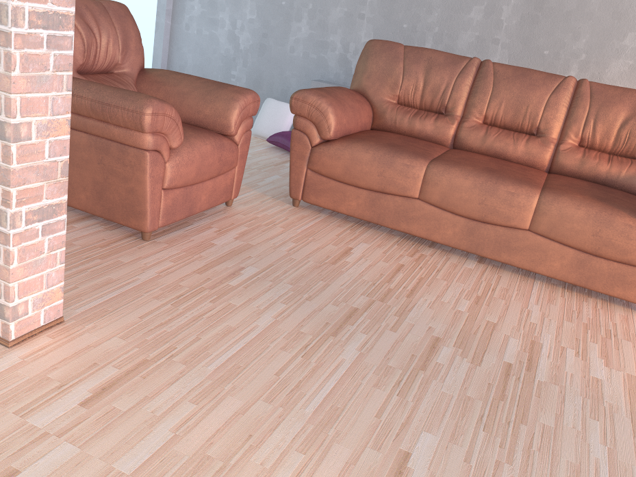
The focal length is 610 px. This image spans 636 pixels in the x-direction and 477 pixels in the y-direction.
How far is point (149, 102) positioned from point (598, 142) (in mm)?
2441

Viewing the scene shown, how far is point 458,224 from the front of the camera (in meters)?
3.08

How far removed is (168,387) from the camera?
171cm

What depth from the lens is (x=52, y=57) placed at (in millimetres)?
1574

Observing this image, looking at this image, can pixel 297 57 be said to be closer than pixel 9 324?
No

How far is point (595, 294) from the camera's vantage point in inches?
119

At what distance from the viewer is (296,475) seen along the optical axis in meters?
1.48

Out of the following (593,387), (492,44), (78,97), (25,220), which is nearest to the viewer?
(25,220)

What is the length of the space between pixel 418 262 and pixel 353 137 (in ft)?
2.66

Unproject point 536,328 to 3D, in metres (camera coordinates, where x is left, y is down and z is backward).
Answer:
(-0.90, 0.37, -2.52)

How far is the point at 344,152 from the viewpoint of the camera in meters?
3.21

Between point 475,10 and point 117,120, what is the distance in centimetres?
305

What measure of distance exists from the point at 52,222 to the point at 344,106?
201 centimetres

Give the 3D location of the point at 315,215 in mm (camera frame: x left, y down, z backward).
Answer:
(12, -126, -3375)

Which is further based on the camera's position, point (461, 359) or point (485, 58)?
point (485, 58)

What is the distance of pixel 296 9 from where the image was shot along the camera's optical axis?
4.94m

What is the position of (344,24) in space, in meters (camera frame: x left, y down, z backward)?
(-0.21, -1.70, -4.81)

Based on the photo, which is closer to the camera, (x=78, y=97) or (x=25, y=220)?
(x=25, y=220)

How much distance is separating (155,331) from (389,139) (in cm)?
191

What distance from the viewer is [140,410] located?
1.60m

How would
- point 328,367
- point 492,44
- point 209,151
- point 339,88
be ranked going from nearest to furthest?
point 328,367 < point 209,151 < point 339,88 < point 492,44

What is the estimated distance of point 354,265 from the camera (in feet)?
9.18

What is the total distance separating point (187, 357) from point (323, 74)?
3594 millimetres
